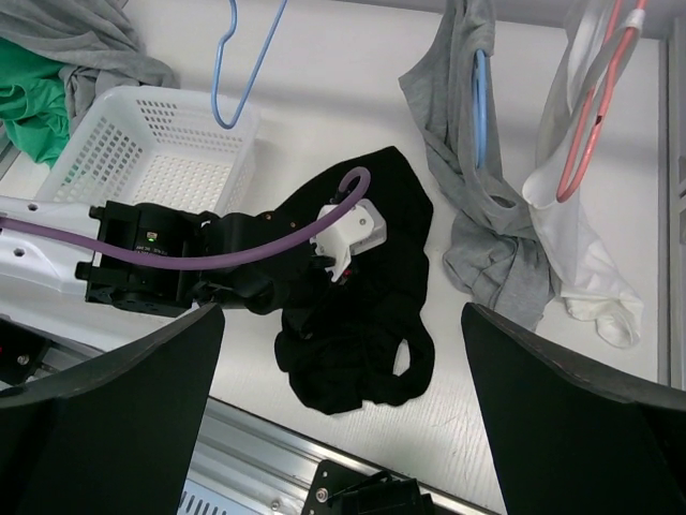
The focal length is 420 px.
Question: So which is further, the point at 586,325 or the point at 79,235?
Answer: The point at 586,325

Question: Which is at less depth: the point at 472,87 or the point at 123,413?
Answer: The point at 123,413

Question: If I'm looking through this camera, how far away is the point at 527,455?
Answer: 9.7 cm

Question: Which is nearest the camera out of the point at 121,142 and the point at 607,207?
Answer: The point at 607,207

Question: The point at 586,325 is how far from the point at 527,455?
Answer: 46.3 cm

